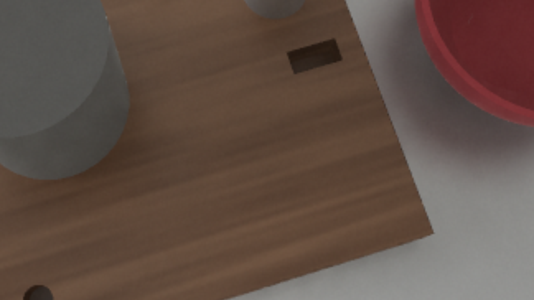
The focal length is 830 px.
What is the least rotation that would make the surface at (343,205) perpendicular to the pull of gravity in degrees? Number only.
0
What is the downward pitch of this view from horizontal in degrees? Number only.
77
